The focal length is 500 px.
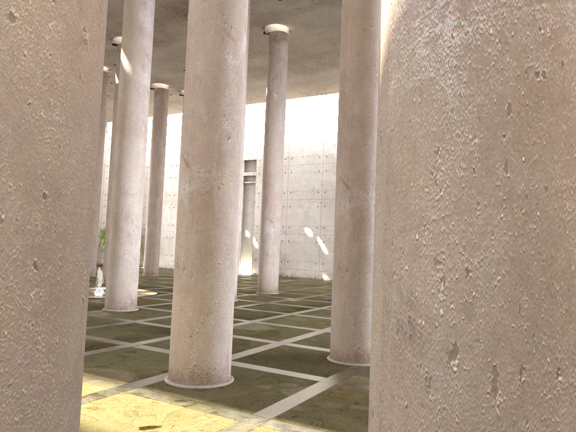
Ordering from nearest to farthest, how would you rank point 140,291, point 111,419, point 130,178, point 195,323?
point 111,419 < point 195,323 < point 130,178 < point 140,291

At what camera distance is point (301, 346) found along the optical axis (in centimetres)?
897

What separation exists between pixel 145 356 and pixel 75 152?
20.7 feet

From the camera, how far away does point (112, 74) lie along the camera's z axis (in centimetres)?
2621

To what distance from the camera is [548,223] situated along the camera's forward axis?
59.4 inches

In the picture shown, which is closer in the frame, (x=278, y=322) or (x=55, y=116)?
(x=55, y=116)

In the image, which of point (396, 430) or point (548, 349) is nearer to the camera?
point (548, 349)

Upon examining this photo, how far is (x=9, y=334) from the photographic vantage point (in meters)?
1.76

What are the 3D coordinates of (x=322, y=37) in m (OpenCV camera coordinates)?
(1.43, -7.37, 20.65)

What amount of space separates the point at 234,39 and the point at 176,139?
2998 cm

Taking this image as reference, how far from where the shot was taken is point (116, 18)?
19594 mm

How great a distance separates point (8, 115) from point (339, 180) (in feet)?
21.4

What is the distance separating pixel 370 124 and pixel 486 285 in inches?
261

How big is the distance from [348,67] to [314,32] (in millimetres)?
13118

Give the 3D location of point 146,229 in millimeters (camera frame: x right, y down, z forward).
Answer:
(-7675, 748, 27064)

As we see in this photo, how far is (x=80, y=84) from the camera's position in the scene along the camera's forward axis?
6.56 feet

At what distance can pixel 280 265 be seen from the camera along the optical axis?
30470 millimetres

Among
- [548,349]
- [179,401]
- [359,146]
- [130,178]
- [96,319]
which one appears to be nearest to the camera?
[548,349]

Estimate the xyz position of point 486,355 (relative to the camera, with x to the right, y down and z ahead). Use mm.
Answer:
(597, 418, 1497)

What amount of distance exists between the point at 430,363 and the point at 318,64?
23327mm

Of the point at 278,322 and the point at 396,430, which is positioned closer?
the point at 396,430

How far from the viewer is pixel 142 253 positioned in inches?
1423

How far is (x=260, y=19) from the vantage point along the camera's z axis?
19.2m
